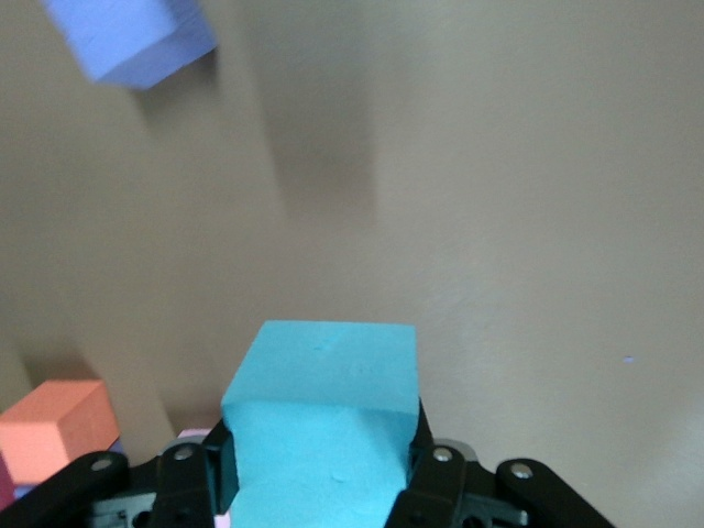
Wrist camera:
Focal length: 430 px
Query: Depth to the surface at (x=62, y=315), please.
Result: 14.4 inches
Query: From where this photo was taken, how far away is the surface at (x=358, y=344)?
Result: 6.1 inches
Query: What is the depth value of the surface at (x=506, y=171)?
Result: 11.4 inches
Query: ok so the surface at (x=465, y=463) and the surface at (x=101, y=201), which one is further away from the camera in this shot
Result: The surface at (x=101, y=201)
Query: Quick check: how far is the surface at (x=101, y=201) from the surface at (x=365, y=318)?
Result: 8.8 inches
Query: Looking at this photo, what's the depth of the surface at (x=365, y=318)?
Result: 13.3 inches
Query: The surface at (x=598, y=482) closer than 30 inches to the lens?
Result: Yes
